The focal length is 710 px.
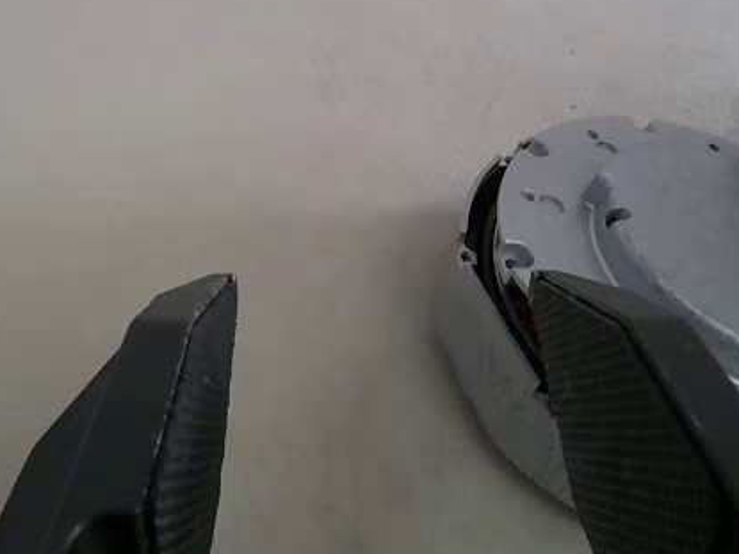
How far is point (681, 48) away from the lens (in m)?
0.26

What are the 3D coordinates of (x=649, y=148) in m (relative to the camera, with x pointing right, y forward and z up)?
(0.059, 0.153, 0.028)

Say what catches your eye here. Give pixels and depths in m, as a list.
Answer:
- housing (506, 310): 0.132 m

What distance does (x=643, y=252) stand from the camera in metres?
0.13

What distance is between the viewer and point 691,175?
0.15 metres

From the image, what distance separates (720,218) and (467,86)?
10.2 centimetres

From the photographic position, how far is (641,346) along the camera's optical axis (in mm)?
75

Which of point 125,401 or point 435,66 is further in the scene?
point 435,66

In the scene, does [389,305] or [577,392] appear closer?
[577,392]

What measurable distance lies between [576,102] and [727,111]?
0.185 feet

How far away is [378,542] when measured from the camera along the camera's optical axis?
13.1 centimetres

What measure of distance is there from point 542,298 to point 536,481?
0.156ft

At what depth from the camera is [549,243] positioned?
5.30 inches

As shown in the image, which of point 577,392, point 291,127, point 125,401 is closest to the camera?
point 125,401

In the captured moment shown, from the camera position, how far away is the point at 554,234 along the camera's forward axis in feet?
0.45

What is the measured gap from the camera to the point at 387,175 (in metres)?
0.19

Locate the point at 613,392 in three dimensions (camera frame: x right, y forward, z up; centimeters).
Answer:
(2.6, 7.9, -1.2)
